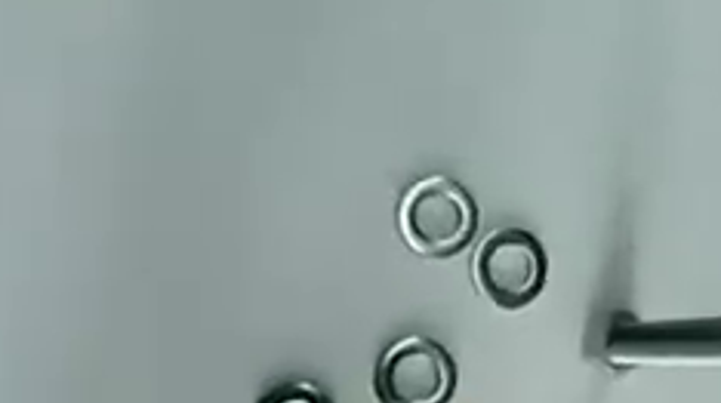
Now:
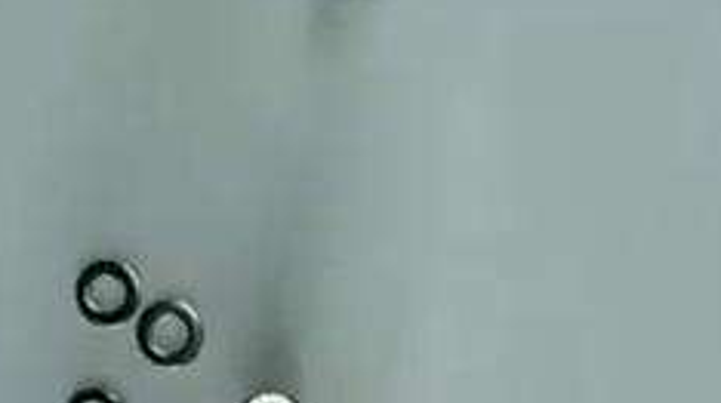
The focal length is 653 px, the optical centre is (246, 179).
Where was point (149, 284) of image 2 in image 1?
[488, 208]
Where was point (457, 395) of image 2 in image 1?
out of view
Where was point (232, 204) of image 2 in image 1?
[572, 124]
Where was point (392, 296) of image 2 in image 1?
[720, 238]
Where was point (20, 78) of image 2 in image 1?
out of view
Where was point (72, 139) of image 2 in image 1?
[387, 35]
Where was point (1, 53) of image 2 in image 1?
out of view
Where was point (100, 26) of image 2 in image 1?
out of view
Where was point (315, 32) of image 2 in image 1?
out of view
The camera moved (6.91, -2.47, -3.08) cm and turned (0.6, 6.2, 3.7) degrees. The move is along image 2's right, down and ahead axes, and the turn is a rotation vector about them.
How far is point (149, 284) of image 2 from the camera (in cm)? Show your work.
In image 1: (488, 208)
Lens distortion: too large to triangulate
Depth ≈ 18.5 cm
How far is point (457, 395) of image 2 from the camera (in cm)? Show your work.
In image 1: out of view, so can't triangulate
Depth ≈ 17.8 cm
